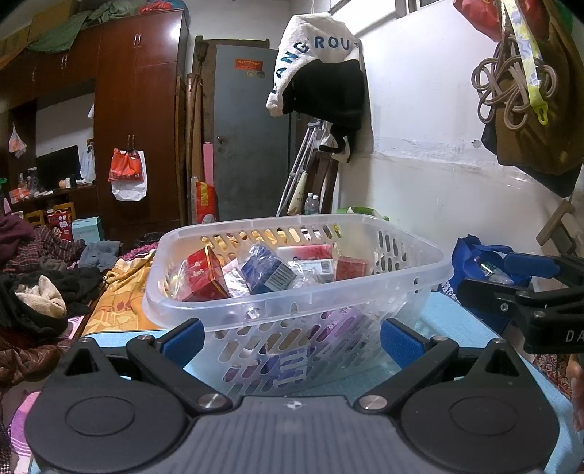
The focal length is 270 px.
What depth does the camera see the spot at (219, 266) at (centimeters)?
around 23.4 cm
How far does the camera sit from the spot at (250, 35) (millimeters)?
around 2096 mm
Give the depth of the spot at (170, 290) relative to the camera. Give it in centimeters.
around 21.5 cm
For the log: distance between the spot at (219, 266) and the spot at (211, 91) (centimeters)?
around 259.3 cm
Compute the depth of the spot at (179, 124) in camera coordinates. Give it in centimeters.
around 206.4 cm
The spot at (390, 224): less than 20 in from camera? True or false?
true
